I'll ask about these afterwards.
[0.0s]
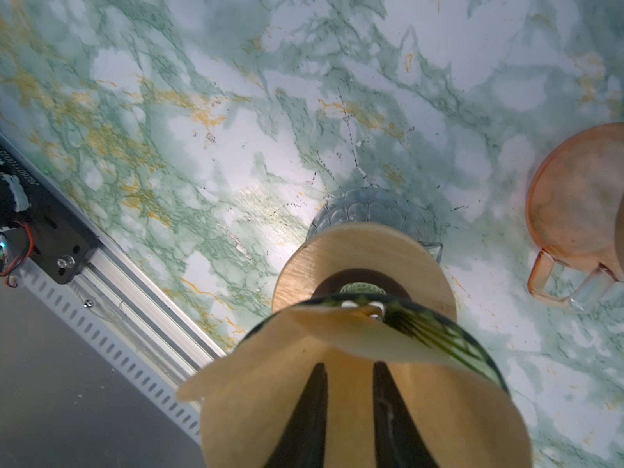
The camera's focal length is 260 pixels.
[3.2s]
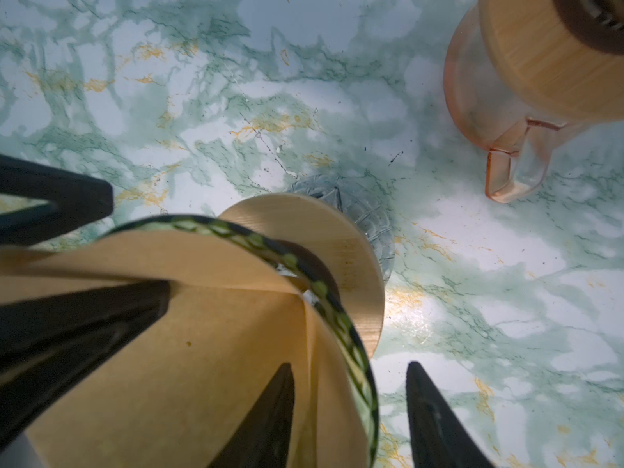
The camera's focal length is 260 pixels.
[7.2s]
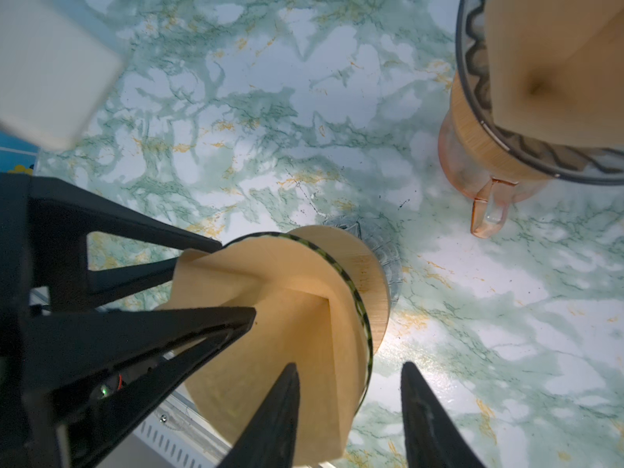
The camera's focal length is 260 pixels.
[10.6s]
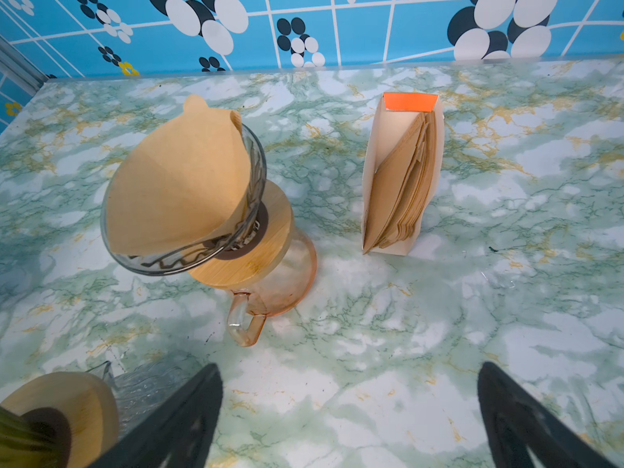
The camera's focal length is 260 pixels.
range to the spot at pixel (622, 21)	12.3 inches
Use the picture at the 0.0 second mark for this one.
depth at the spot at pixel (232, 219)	10.5 inches
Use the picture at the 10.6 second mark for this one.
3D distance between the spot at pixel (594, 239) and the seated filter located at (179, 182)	16.0 inches
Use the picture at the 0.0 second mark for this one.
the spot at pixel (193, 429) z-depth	14.0 inches
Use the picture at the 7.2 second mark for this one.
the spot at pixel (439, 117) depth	9.4 inches
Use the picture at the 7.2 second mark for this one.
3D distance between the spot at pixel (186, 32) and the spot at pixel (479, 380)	20.0 inches
